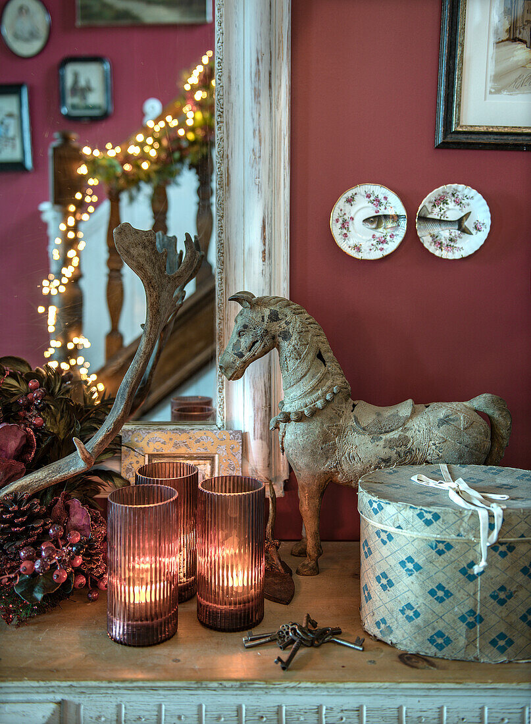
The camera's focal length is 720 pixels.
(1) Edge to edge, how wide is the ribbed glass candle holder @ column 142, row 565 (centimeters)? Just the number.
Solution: 8
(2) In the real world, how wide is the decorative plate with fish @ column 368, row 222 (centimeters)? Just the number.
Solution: 12
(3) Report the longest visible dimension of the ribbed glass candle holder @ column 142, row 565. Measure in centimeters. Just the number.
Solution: 19
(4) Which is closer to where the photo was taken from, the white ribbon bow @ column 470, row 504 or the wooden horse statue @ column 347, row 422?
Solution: white ribbon bow
